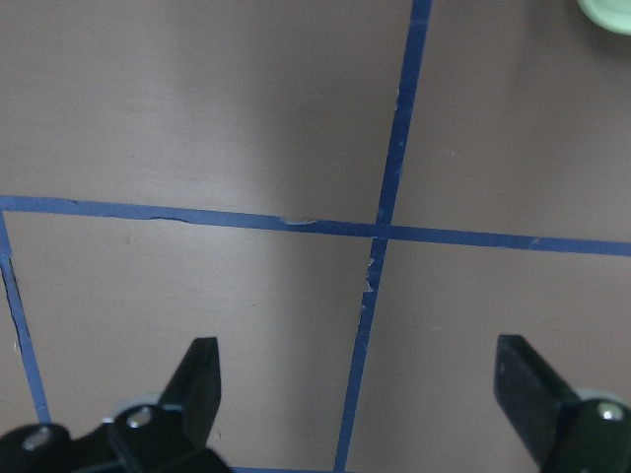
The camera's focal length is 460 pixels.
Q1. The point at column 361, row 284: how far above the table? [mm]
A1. 0 millimetres

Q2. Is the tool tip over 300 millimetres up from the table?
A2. No

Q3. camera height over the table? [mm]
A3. 260 millimetres

